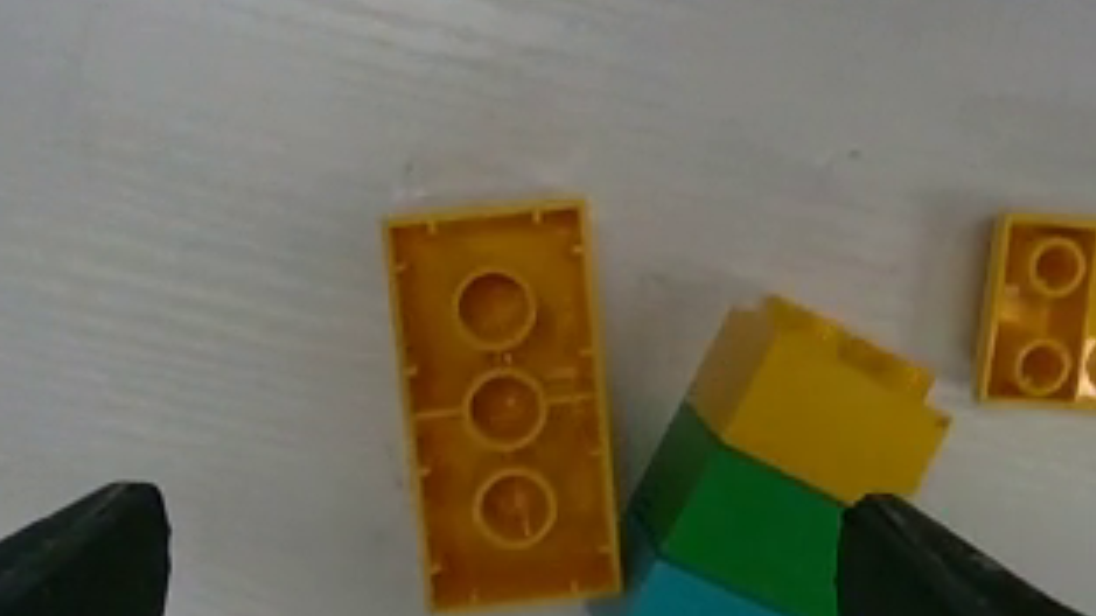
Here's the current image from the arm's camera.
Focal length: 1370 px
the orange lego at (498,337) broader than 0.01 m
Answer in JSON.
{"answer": true}
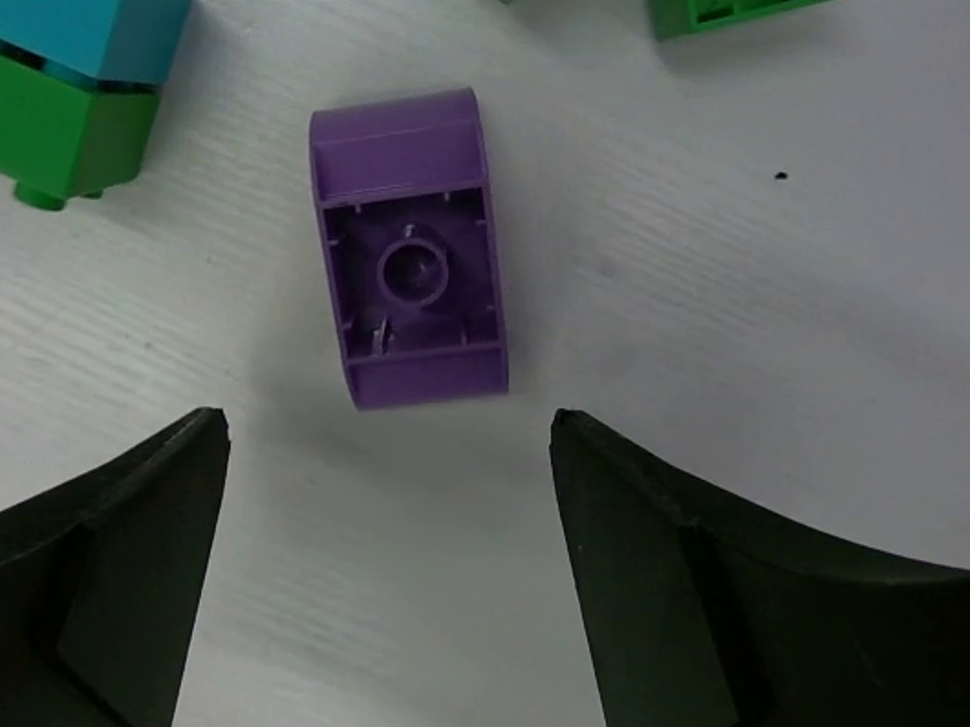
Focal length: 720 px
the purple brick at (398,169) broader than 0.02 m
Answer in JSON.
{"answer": true}
